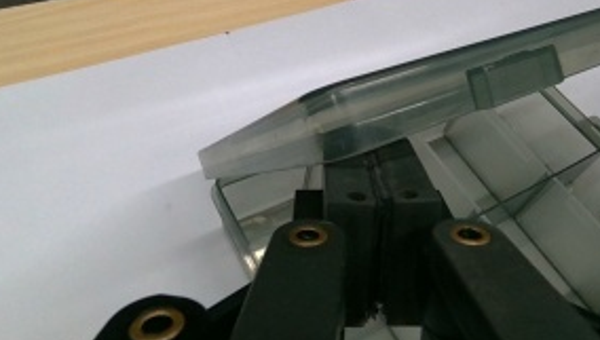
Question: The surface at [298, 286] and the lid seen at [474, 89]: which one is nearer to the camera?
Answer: The surface at [298, 286].

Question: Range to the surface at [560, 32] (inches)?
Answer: About 4.0 in.

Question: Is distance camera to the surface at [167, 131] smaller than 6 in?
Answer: No.

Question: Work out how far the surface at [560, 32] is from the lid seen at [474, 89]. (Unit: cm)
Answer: About 2.8 cm.

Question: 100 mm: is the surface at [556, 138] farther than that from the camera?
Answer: Yes.

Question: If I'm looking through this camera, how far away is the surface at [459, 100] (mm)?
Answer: About 96 mm.

